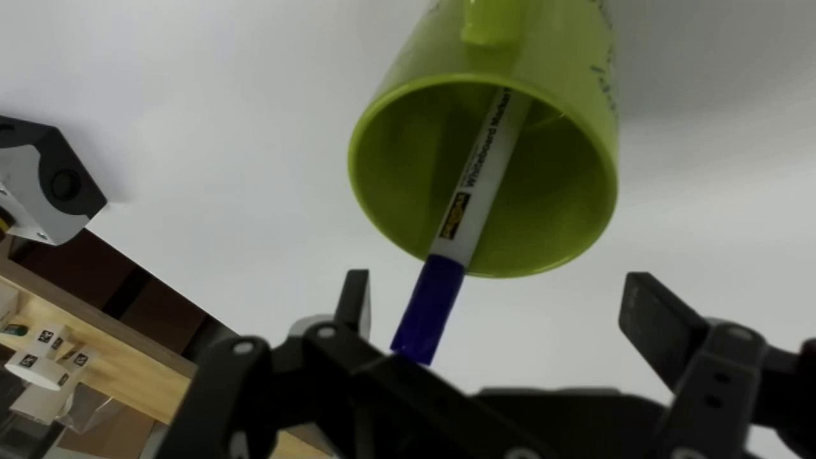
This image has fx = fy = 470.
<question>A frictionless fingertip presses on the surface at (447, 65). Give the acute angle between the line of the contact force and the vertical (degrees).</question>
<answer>88°.</answer>
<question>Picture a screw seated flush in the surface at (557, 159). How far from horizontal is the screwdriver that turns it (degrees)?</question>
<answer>1°.</answer>
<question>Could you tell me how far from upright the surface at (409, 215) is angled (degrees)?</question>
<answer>0°.</answer>
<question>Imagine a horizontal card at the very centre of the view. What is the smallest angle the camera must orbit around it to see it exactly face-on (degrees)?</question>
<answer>51°.</answer>
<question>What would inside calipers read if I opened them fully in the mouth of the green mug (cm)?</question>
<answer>8.0 cm.</answer>
